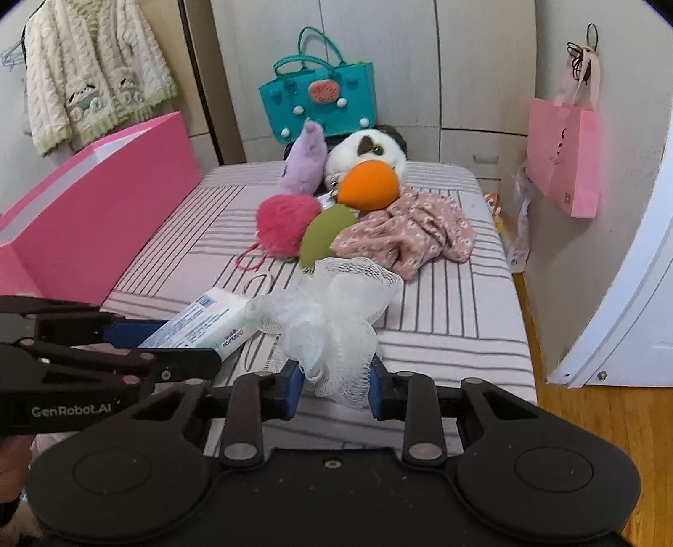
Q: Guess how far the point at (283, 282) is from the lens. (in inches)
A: Approximately 9.3 in.
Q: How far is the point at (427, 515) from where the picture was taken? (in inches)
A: Approximately 1.6 in.
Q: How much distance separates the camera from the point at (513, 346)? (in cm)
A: Approximately 17.3 cm.
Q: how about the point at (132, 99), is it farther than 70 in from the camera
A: No.
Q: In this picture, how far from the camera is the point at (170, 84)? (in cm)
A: Approximately 85.6 cm.
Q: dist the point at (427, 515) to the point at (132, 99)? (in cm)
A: Approximately 126.0 cm.
